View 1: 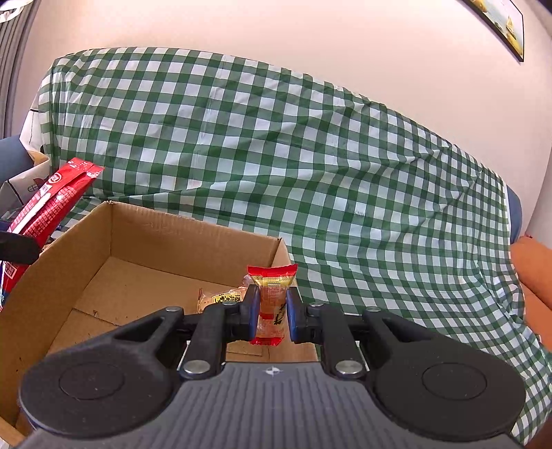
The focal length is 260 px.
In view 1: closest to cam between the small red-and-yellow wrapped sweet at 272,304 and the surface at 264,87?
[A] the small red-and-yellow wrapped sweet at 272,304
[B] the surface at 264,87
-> A
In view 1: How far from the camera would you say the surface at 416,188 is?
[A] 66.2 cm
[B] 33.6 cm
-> A
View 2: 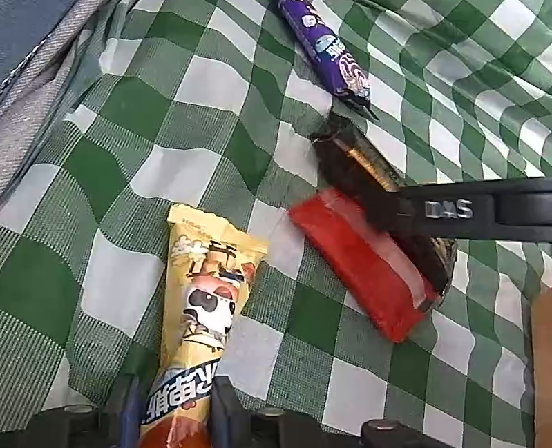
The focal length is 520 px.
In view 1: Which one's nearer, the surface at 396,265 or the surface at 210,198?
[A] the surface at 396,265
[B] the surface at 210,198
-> B
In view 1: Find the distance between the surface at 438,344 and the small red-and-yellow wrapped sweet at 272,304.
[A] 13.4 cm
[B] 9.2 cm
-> B
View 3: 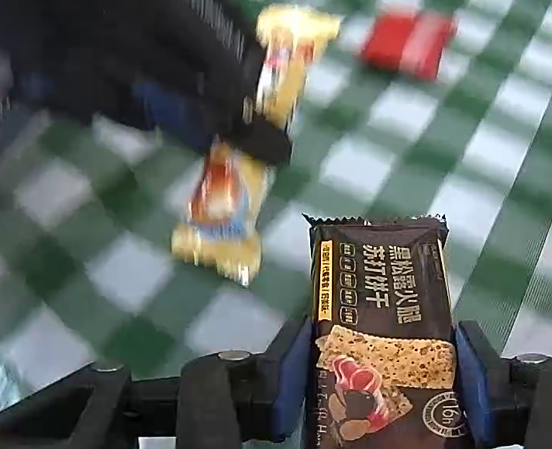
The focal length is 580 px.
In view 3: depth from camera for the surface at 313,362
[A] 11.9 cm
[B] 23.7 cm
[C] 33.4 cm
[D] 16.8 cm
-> A
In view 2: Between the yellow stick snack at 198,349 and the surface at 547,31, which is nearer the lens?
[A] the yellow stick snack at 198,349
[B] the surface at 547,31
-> A
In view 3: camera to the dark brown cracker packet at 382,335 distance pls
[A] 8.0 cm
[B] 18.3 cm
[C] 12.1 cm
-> C
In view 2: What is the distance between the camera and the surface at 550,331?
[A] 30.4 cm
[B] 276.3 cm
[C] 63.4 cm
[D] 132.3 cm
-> A
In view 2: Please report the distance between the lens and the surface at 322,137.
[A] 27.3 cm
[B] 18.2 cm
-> A
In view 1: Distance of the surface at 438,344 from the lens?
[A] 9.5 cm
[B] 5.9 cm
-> B
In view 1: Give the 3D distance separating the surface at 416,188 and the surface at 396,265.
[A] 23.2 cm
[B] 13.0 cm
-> A
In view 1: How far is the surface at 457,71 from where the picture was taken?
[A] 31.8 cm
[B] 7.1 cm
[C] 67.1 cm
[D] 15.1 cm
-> C
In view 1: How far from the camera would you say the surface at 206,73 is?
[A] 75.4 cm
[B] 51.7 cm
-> B
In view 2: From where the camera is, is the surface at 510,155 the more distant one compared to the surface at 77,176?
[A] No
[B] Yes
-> B
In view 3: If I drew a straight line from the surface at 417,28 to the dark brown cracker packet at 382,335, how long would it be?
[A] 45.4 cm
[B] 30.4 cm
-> B
